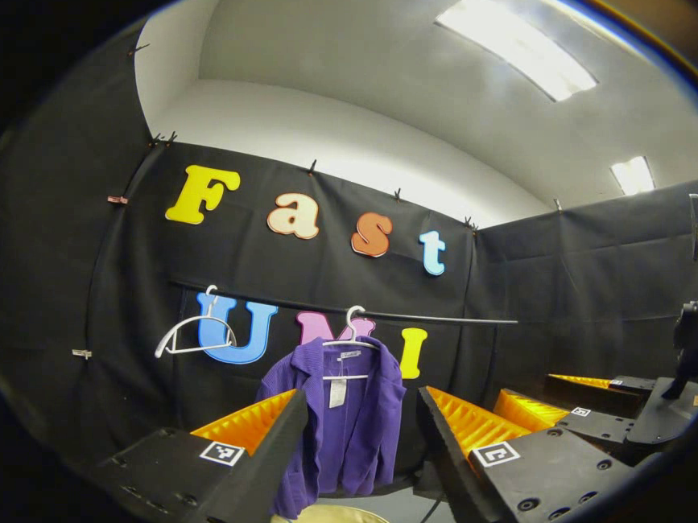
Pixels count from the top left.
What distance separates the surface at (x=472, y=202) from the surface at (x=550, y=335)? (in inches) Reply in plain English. Roughly 61.9 in in a straight line.
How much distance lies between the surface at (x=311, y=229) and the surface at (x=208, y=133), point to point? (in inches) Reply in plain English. About 52.3 in.
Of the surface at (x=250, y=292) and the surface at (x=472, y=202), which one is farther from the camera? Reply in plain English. The surface at (x=472, y=202) is further away.
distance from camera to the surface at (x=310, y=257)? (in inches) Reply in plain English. The surface at (x=310, y=257) sits about 44.5 in away.
